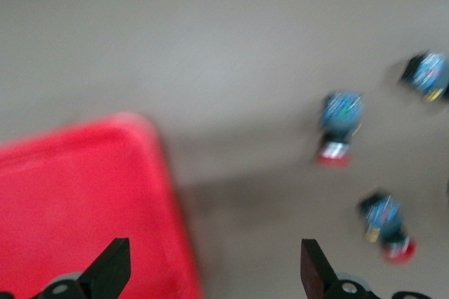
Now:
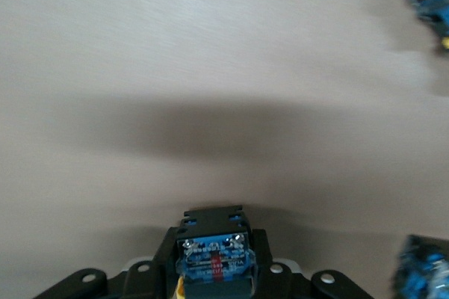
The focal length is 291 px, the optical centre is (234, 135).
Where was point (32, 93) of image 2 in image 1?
[275, 163]
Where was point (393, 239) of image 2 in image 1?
[446, 171]
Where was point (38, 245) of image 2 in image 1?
[290, 226]
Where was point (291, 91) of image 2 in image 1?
[375, 124]
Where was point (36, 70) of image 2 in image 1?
[275, 154]
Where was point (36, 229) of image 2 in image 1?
[288, 219]
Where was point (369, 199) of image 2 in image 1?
[426, 156]
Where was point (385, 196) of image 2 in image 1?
[434, 153]
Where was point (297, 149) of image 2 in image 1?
[385, 146]
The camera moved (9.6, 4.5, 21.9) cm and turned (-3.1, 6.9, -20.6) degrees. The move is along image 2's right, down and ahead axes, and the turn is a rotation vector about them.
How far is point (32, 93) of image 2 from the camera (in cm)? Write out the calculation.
Same point in image 1: (275, 163)
Lens distortion: small
With the camera's turn undone = (275, 163) rotated by (3.1, -6.9, 20.6) degrees = (231, 154)
Shift in x = 231 - 32 = 199 px
Pixels from centre = 231 - 234 = -3 px
Depth = (focal length * move right - pixels from centre * move ahead) / shift = (291 * 9.6 - (-3) * 21.9) / 199 = (2793.6 - (-65.7)) / 199 = 2859.3 / 199 = 14.4 cm
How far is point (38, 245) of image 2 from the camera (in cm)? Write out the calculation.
Same point in image 1: (290, 226)
Lens distortion: small
With the camera's turn undone = (290, 226) rotated by (3.1, -6.9, 20.6) degrees = (223, 216)
Shift in x = 223 - 38 = 185 px
Pixels from centre = 223 - 234 = -11 px
Depth = (focal length * move right - pixels from centre * move ahead) / shift = (291 * 9.6 - (-11) * 21.9) / 185 = (2793.6 - (-240.9)) / 185 = 3034.5 / 185 = 16.4 cm
